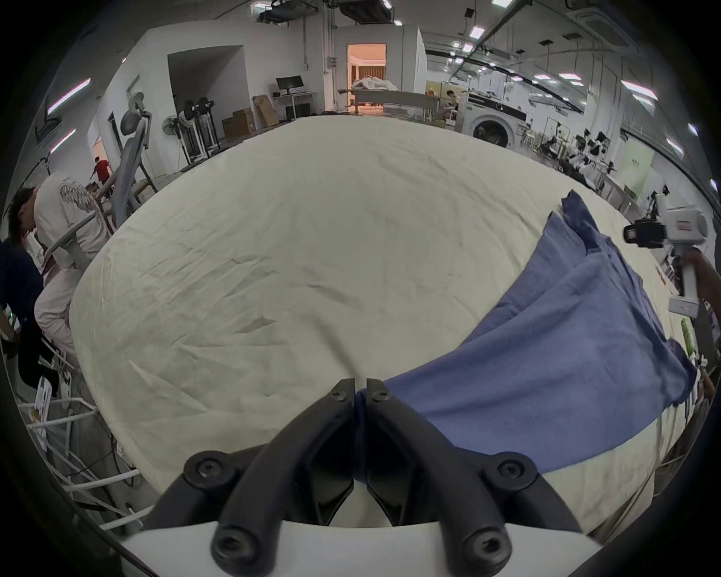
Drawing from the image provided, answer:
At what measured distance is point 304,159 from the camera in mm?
337

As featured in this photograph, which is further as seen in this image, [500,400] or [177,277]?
[177,277]

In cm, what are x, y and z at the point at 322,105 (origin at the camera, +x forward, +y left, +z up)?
(438.2, 105.9, 506.5)

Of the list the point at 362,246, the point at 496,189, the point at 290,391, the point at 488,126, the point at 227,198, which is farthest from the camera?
the point at 488,126

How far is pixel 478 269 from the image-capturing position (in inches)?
7.14

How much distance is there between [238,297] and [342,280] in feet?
0.276

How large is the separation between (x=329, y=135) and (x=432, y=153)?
276 millimetres

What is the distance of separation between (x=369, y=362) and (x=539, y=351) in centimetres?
16.1

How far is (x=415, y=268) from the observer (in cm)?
17.6

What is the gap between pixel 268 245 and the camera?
7.32 inches

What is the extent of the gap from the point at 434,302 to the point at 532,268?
141 millimetres

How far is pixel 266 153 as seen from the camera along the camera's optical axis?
14.97 inches

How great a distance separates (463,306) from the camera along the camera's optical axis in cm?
15.5

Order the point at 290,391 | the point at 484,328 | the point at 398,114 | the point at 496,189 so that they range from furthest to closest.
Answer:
the point at 398,114, the point at 496,189, the point at 484,328, the point at 290,391

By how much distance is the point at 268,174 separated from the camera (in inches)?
11.70

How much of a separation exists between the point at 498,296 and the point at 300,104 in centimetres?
624.7

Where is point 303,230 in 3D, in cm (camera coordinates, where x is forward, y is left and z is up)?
(20.1, 5.7, 5.8)

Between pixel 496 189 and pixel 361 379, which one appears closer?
pixel 361 379

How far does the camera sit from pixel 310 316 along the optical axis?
0.470 feet

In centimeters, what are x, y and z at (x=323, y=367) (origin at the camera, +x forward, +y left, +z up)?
(12.2, 2.3, -4.8)

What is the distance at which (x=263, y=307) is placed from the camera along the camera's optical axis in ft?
0.475

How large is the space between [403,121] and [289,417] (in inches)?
40.95

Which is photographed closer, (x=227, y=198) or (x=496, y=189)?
(x=227, y=198)
